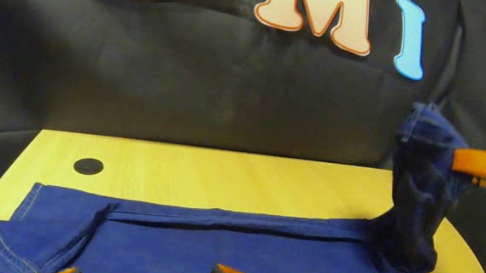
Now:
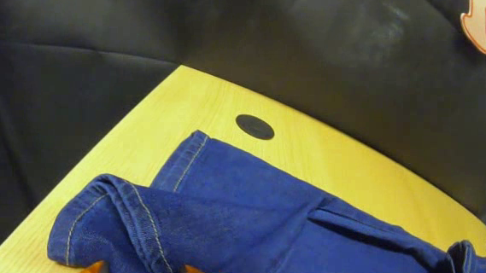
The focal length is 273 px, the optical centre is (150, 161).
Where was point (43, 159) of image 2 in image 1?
out of view
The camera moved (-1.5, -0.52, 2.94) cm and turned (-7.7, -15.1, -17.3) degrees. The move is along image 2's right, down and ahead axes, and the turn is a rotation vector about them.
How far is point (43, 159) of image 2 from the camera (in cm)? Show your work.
In image 1: out of view, so can't triangulate
Depth ≈ 68.4 cm
